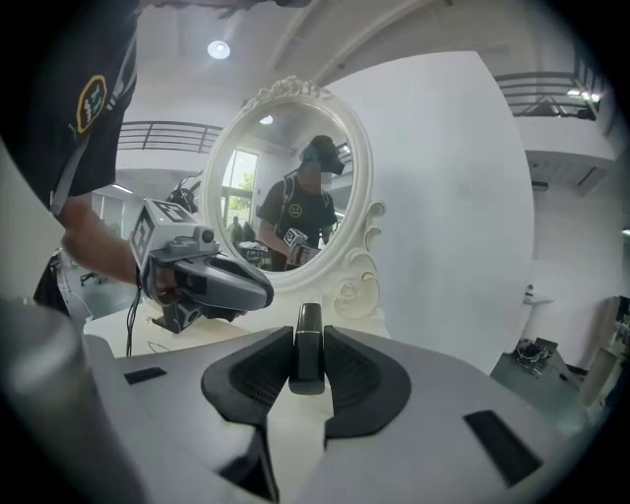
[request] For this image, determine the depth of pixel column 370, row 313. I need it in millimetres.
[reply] 356 mm
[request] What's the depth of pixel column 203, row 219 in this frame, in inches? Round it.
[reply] 17 in
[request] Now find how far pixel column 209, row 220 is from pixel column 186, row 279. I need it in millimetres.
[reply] 409 mm
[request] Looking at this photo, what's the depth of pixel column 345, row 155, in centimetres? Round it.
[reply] 38 cm
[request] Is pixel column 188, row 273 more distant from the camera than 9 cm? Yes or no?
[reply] yes
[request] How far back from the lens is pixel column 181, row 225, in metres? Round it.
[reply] 0.14 m
